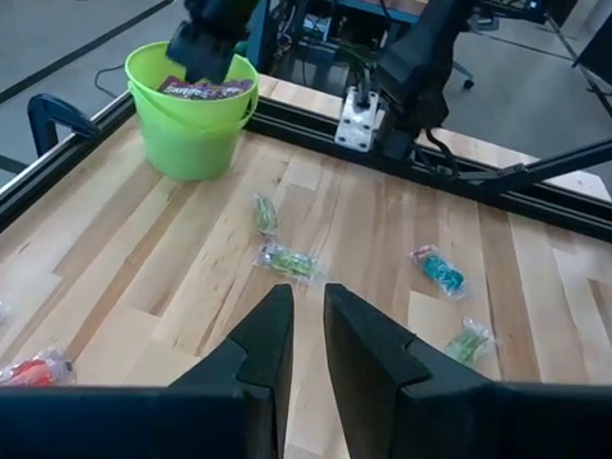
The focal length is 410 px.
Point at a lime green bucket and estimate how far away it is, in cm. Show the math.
Position in the image: (190, 128)
Opposite edges: (135, 104), (243, 124)
Size in the image = sqrt((243 - 135)**2 + (124 - 104)**2) = 110 px
True size ~ 11.6 cm
Depth = focal length * true size / size in the image = 410 * 11.6 / 110 = 43.2 cm
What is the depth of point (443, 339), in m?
0.403
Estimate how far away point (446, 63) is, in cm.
48.4
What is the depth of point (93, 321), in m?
0.354
